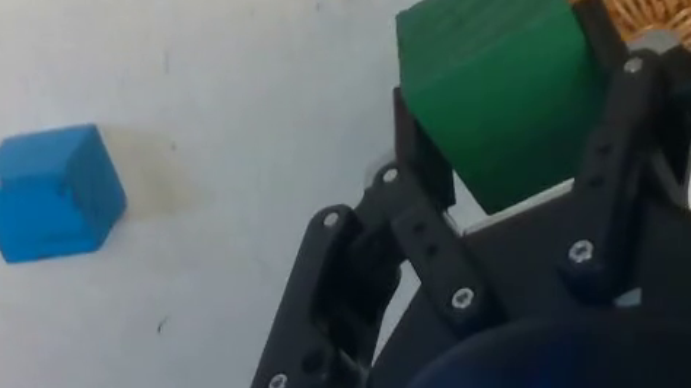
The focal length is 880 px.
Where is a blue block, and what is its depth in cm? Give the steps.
Pixel: (48, 194)
Opposite edges: (38, 133), (57, 256)
Span in the image = sqrt((57 - 38)^2 + (256 - 133)^2) = 124 px
True span: about 6.5 cm
Depth = focal length * true span / span in the image = 880 * 6.5 / 124 = 46.1 cm
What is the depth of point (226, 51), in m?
0.444
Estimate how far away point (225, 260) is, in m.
0.513
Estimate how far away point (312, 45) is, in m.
0.441
